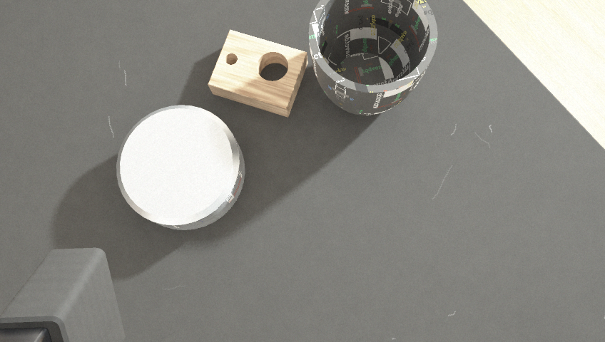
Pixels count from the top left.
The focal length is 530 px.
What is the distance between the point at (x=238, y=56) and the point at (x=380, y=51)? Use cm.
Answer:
10.7 cm
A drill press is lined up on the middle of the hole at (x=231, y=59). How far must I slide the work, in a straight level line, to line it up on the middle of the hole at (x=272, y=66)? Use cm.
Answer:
3.1 cm
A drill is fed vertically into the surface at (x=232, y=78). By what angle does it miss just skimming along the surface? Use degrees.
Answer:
90 deg
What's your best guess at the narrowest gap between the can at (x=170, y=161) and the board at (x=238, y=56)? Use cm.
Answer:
2.2 cm
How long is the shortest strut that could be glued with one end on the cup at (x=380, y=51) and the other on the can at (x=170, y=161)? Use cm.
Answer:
6.9 cm
